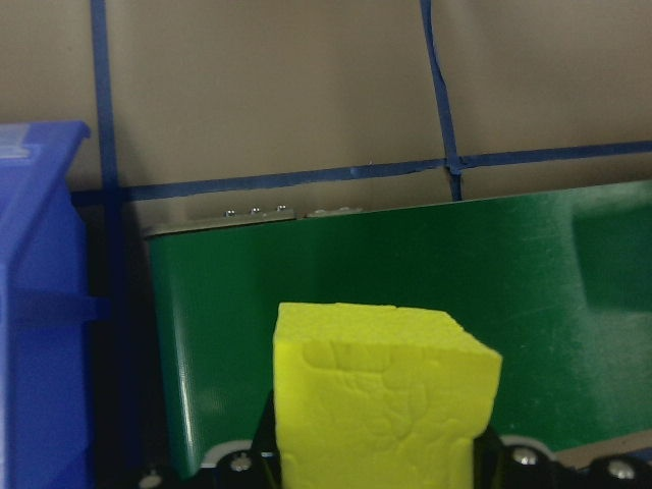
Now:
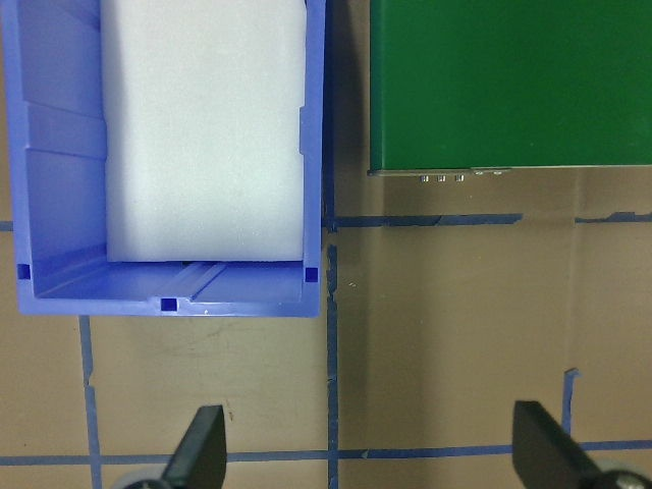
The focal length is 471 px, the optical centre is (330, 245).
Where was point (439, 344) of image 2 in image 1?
out of view
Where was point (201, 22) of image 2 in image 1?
out of view
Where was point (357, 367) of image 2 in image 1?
out of view
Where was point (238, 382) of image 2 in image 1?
out of view
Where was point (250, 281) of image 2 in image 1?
out of view
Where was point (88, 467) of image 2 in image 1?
out of view
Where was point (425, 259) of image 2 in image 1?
out of view
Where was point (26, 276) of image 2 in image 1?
out of view
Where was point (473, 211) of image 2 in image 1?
out of view
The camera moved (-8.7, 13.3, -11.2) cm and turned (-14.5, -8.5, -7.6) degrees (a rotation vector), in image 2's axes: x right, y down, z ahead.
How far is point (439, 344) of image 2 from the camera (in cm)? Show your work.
Same point in image 1: out of view, so can't triangulate
Depth ≈ 47.7 cm
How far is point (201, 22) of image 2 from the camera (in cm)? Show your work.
Same point in image 1: out of view, so can't triangulate
Depth ≈ 39.7 cm
